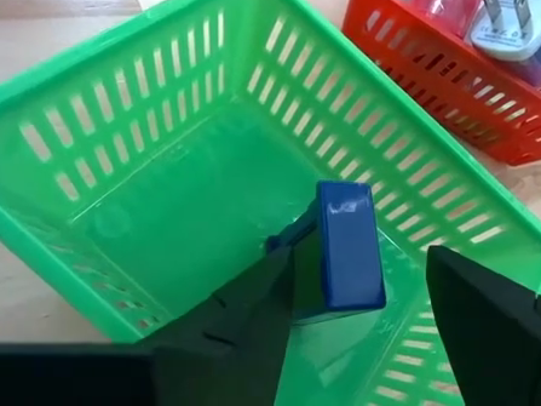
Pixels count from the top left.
In a horizontally flipped print of this photo, which half, right or left, should you tell a friend to check for the part of the green bin at (x=119, y=200)? Answer: right
If the camera rolled a half turn around its lens axis, which side of the image would the green bin at (x=119, y=200) be on, left or right? Answer: right
